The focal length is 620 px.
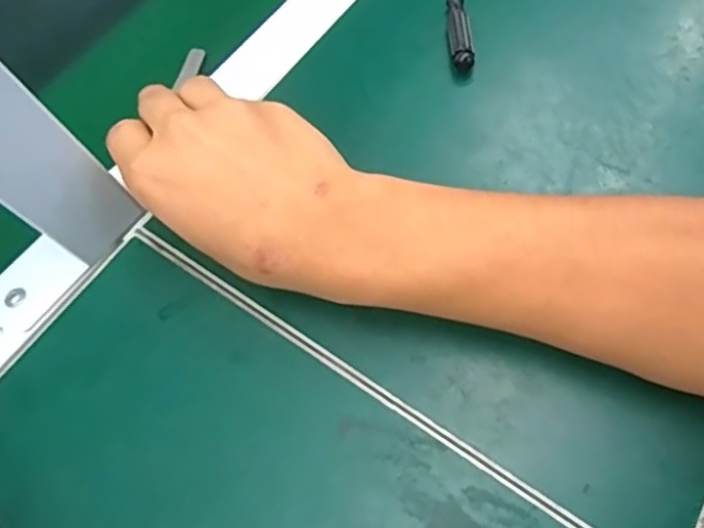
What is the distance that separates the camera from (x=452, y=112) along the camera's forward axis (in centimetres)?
34.7

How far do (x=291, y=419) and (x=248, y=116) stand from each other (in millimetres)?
139

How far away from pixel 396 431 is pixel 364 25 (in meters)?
0.252

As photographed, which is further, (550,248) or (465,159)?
(465,159)

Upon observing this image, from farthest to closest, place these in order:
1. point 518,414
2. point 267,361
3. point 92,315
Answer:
point 92,315 → point 267,361 → point 518,414

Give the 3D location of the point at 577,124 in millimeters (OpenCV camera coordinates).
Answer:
(127, -79, 327)

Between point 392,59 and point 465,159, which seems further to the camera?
point 392,59

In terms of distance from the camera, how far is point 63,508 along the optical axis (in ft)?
0.983

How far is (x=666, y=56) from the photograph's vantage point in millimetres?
333

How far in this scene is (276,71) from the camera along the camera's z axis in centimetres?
37.7

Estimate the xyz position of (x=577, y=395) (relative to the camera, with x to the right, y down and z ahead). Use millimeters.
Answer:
(100, 56, 273)

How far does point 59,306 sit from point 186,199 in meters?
0.113

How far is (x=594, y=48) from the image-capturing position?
347mm

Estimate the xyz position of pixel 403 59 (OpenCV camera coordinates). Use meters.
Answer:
(0.032, -0.127, 0.366)

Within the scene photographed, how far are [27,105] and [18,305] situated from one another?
121 mm

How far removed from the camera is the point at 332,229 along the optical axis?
0.266 meters

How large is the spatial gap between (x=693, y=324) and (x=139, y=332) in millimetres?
255

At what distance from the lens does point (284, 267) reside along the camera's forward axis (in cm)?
27.7

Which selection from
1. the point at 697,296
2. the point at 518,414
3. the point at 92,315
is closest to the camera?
the point at 697,296

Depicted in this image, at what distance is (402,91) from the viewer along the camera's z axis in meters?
0.356

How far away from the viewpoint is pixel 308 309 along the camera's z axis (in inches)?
12.35

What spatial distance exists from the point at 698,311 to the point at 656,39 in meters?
0.200

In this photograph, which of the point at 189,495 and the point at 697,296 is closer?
the point at 697,296
